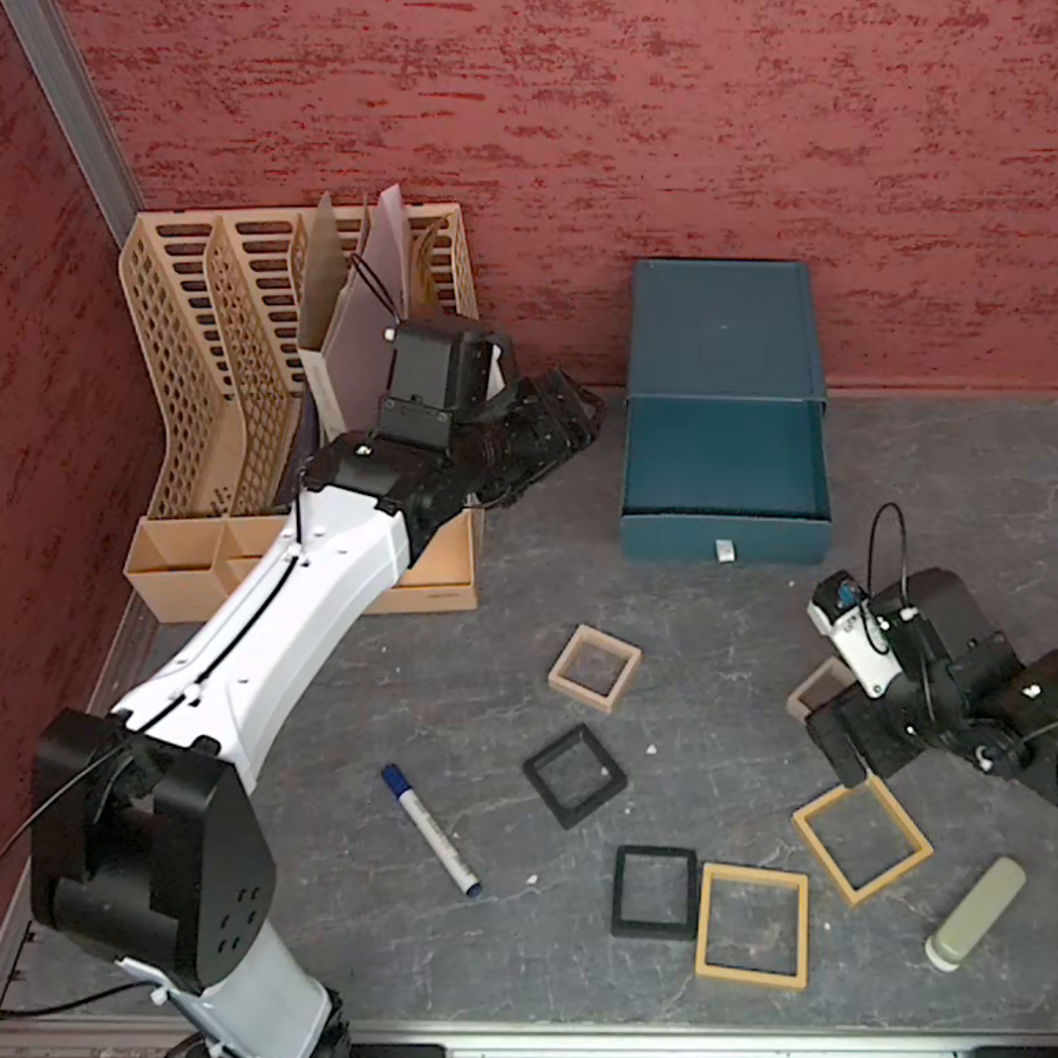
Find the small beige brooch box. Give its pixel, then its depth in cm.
(598, 671), 99.0 cm
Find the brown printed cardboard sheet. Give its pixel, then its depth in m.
(320, 256), 0.965 m
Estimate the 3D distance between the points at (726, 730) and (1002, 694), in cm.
39.4
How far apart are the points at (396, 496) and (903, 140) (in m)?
0.680
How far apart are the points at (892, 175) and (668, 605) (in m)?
0.504
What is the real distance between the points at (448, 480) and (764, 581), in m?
0.520
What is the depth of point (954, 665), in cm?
63.7
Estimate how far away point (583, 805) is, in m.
0.893
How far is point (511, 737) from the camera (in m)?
0.947
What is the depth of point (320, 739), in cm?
94.5
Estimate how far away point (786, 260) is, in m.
1.098
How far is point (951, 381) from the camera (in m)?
1.255
